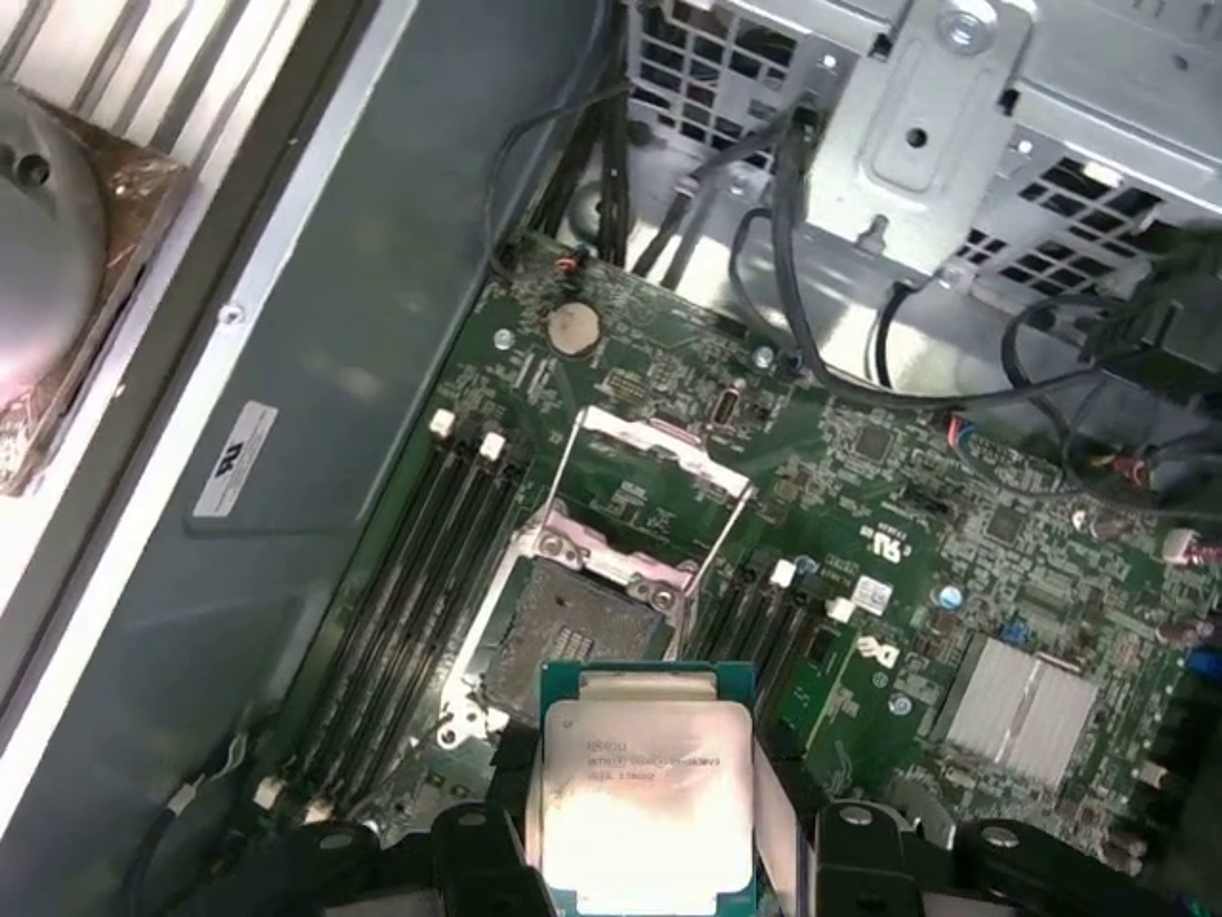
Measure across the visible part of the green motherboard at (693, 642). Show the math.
Actual size ~ 29.7 cm
Endpoints: (383, 501), (1105, 831)
Size in pixels = sqrt((1105 - 383)**2 + (831 - 501)**2) = 794 px
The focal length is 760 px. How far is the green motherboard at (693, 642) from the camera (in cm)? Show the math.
Distance from the camera = focal length * actual size / size in pixels = 760 * 29.7 / 794 = 28.4 cm
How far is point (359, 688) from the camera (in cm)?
28.6
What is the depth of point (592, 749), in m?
0.155
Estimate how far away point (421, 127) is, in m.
0.189
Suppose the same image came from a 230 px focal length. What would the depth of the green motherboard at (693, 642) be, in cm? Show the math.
Distance from the camera = focal length * actual size / size in pixels = 230 * 29.7 / 794 = 8.6 cm
